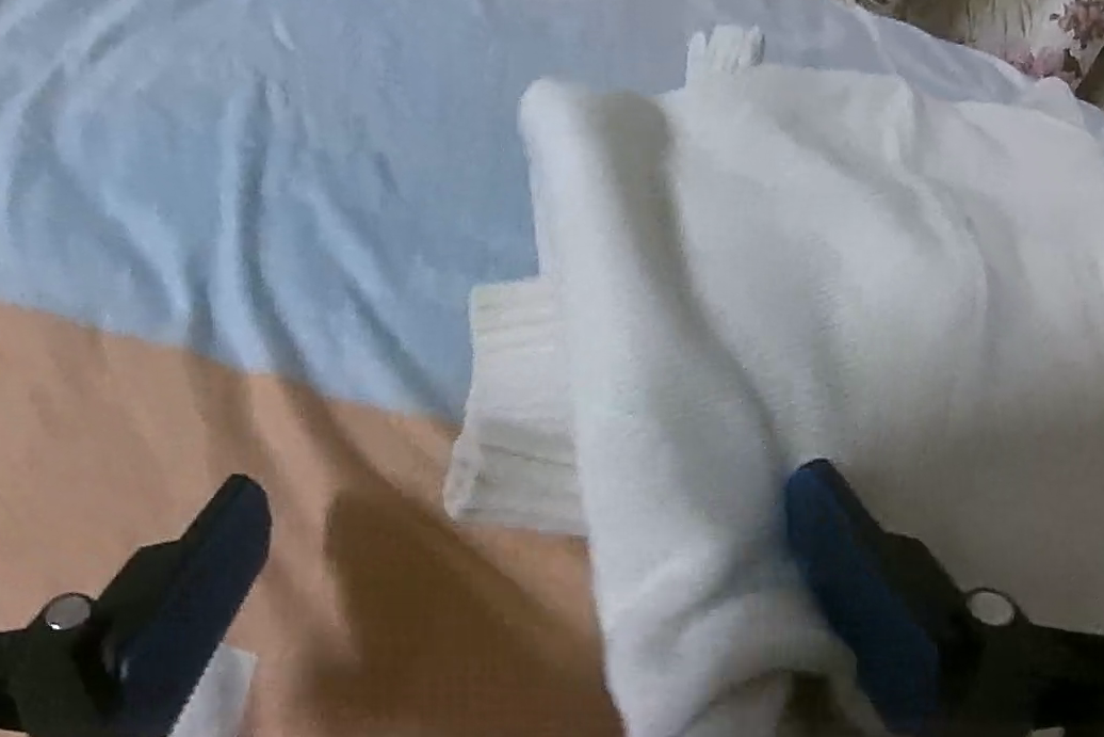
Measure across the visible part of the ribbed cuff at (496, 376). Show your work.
Actual size ≈ 5.1 cm
Edges: (485, 286), (517, 529)
Size in the image = √((517 − 485)² + (529 − 286)²) = 245 px
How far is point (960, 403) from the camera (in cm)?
11.2
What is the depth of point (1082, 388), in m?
0.115
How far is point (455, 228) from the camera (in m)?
0.173
